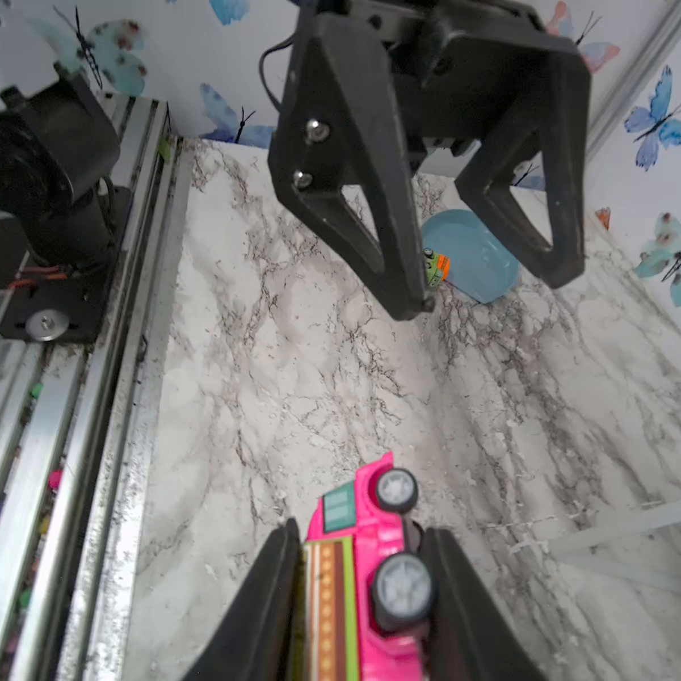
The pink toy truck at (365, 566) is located 1.4 cm from the end effector's fingertips.
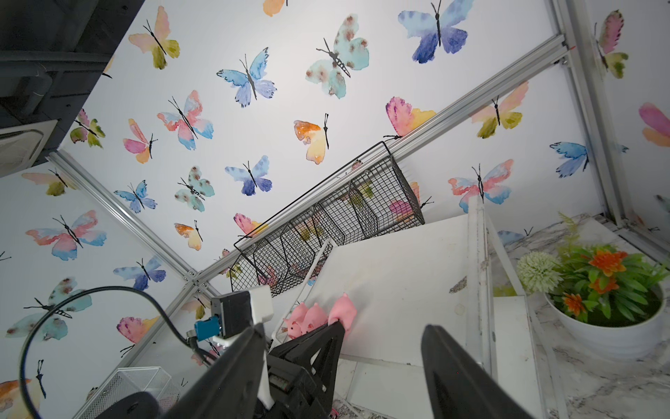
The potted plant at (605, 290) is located 44.4 cm from the end effector's fingertips.
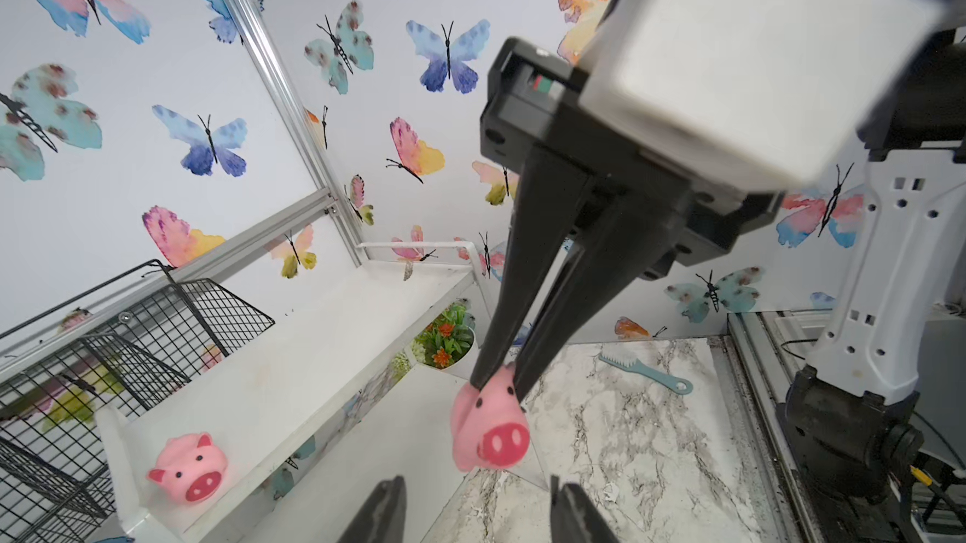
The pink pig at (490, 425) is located 2.0 cm from the end effector's fingertips.
